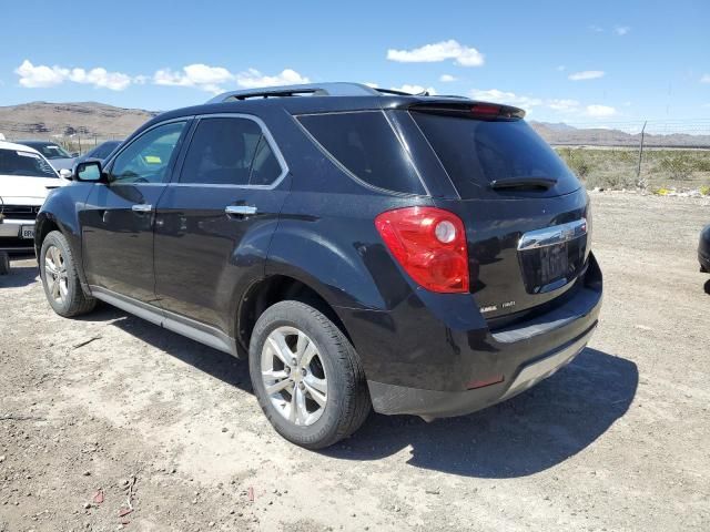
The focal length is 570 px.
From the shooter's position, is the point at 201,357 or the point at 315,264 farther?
the point at 201,357

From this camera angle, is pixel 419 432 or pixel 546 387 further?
pixel 546 387

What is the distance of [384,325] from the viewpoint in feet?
8.29

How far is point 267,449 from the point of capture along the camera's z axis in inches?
120

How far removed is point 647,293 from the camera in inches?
240

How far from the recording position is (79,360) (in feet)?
13.8

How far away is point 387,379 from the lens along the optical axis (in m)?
2.61

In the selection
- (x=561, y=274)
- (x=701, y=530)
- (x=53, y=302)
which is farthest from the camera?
(x=53, y=302)

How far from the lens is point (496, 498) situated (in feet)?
8.68

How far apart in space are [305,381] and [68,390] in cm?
179

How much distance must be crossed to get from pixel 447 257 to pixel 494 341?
0.43 meters

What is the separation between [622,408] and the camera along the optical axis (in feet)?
11.6

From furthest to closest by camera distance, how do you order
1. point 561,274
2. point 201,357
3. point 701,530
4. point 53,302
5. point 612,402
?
point 53,302
point 201,357
point 612,402
point 561,274
point 701,530

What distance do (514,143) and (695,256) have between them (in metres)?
6.25

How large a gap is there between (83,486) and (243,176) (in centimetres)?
178

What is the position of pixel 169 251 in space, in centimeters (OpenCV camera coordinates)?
(-120, -10, 365)

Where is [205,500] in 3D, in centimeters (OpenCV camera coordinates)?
(-69, 108, 262)

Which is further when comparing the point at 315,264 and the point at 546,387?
the point at 546,387

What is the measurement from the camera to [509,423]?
3342 millimetres

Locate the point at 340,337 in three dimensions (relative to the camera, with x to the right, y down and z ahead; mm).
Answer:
(-73, 347, 2754)

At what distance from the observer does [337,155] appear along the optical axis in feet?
9.28

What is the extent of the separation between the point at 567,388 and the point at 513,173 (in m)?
1.73

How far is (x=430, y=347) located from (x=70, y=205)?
145 inches
